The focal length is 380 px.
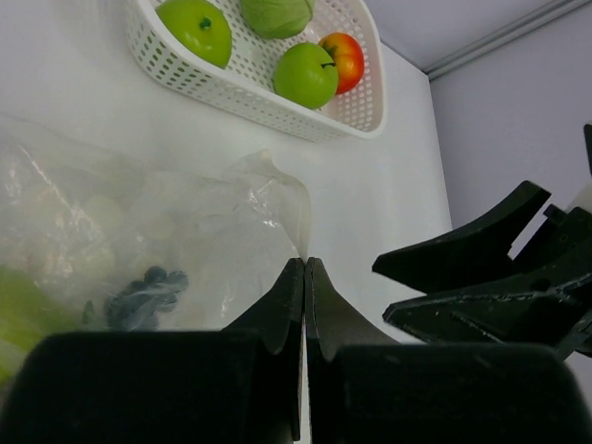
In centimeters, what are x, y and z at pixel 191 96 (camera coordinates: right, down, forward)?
(-11.0, -13.3, 39.6)

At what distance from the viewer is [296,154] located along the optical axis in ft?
1.645

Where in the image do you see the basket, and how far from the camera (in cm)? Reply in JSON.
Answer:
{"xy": [245, 90], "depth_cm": 35.4}

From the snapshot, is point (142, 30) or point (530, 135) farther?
point (530, 135)

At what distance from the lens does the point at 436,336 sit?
0.210m

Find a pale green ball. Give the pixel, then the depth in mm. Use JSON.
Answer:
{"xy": [276, 9], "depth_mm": 436}

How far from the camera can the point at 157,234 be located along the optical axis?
1.079 feet

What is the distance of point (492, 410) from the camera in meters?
0.030

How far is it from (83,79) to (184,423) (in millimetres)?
381

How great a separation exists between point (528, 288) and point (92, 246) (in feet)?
0.969

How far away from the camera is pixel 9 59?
29.8cm

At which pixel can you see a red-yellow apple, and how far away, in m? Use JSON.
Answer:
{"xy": [347, 59], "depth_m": 0.503}

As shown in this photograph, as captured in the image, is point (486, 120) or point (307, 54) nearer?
point (307, 54)

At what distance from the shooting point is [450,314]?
20.4cm

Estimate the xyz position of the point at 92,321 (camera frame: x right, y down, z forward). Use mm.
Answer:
(-148, 73, 274)

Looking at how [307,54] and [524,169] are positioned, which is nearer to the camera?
[307,54]

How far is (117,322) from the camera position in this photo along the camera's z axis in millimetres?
281

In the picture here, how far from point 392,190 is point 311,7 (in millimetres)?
322

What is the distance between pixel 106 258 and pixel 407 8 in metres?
0.676

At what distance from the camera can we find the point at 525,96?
0.739 m
